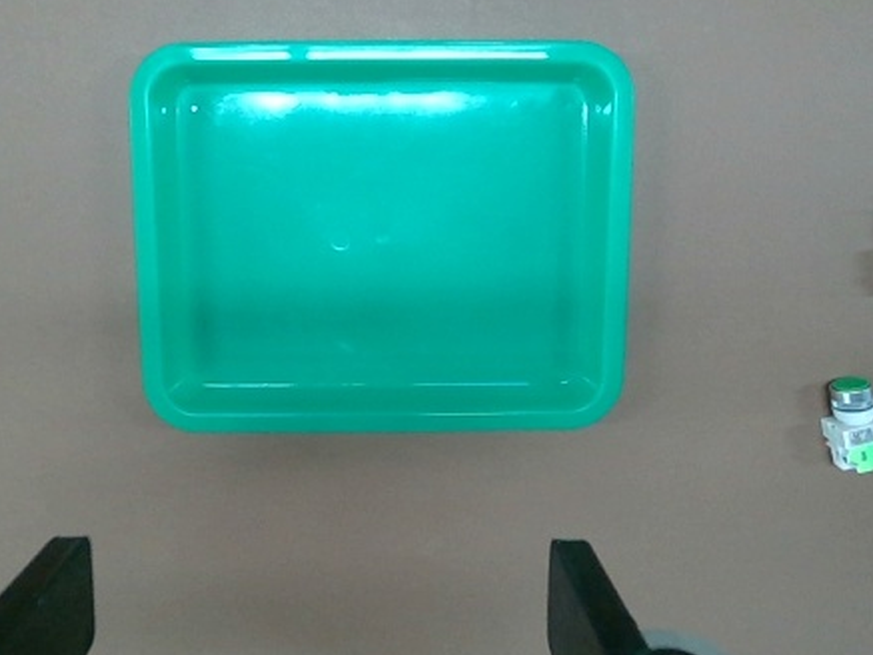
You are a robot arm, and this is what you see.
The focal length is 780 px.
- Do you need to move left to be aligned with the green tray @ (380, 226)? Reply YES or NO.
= NO
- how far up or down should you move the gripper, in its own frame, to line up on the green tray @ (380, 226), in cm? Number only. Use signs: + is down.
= -5.5
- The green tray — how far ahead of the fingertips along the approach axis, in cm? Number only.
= 39.0
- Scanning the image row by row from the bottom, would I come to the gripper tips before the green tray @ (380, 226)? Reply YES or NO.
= YES
